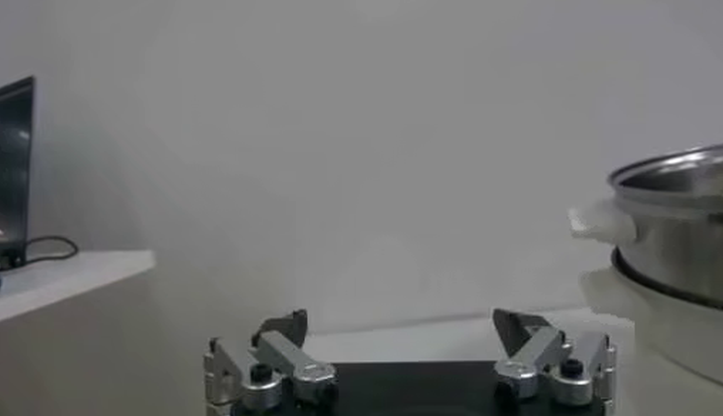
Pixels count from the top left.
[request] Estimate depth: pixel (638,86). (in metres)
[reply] 0.603 m.
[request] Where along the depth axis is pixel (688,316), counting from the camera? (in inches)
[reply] 12.0 in.
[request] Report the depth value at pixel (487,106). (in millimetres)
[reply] 655 mm.
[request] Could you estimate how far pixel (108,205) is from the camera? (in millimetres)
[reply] 839 mm.
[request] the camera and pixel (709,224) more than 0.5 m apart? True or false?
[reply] False.
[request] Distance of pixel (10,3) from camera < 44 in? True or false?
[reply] True.
